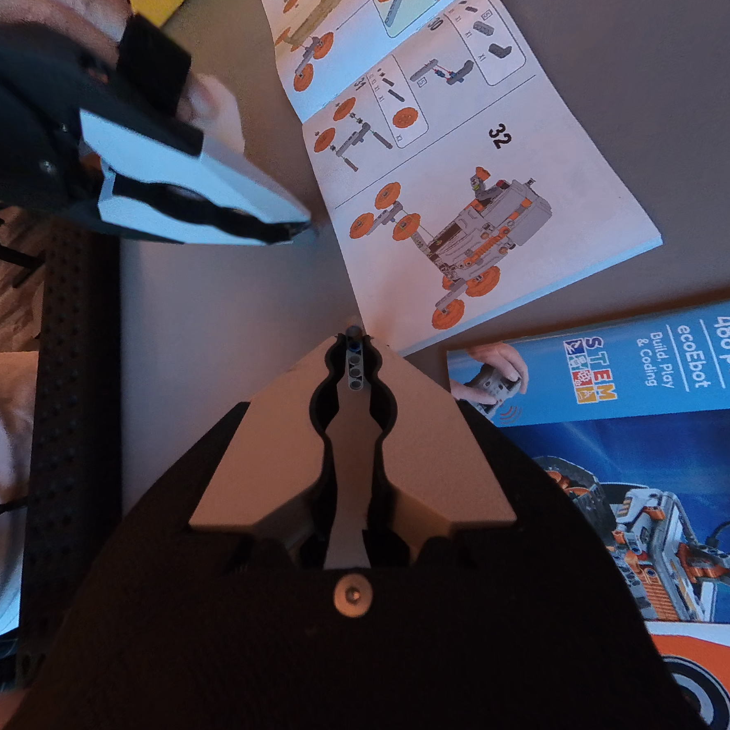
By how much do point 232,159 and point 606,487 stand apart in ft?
0.67

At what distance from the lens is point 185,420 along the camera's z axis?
0.23m

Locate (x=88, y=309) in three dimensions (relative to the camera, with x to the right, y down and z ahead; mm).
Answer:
(-233, -47, 274)

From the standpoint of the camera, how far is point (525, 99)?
160 millimetres

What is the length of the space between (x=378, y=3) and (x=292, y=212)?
0.462 feet

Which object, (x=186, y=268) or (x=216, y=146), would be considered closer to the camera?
(x=216, y=146)

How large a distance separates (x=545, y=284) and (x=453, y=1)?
18.2cm

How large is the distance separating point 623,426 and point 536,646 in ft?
0.34

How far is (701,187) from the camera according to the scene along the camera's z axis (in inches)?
4.96

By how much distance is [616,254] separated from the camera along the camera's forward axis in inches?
5.24

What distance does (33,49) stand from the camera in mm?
104

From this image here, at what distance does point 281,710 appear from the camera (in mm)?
40

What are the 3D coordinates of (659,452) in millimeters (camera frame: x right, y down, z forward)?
(100, 30, 114)

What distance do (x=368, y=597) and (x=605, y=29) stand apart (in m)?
0.24

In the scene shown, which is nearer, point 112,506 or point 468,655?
point 468,655

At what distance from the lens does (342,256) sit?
0.19 meters

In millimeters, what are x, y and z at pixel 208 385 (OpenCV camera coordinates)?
(-107, 14, 224)

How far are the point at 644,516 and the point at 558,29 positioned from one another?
8.59 inches

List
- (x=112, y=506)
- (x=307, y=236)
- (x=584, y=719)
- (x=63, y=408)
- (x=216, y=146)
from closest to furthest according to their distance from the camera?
(x=584, y=719) < (x=216, y=146) < (x=307, y=236) < (x=112, y=506) < (x=63, y=408)

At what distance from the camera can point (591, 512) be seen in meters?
0.12

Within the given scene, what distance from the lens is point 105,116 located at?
4.82 inches

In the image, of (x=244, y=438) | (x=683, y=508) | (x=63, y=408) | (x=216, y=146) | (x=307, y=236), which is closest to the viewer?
(x=244, y=438)

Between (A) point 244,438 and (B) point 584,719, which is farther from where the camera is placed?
(A) point 244,438
